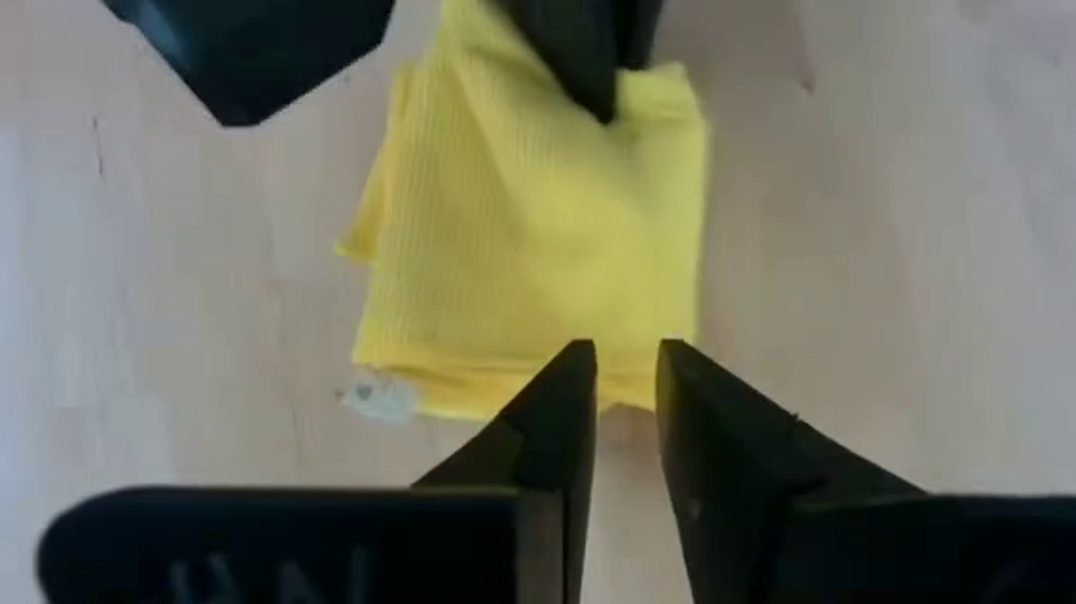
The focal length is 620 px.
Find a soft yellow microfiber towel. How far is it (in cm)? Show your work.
Location: (527, 233)
Opposite edges: (371, 173), (696, 284)
Apparent size = sqrt((696 - 371)^2 + (284 - 173)^2) = 343 px
Real size: about 10.7 cm
Depth = focal length * real size / apparent size = 620 * 10.7 / 343 = 19.3 cm
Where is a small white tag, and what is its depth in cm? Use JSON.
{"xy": [379, 396], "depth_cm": 19.2}
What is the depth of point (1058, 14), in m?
0.180
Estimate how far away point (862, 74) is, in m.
0.187
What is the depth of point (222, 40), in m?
0.091
